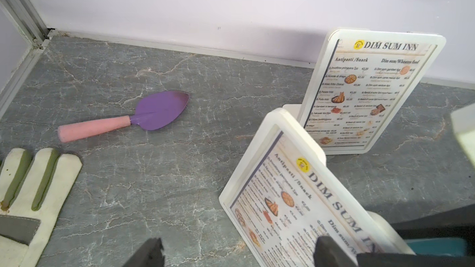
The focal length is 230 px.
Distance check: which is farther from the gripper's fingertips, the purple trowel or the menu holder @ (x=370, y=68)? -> purple trowel
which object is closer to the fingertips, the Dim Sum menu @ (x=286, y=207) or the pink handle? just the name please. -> Dim Sum menu
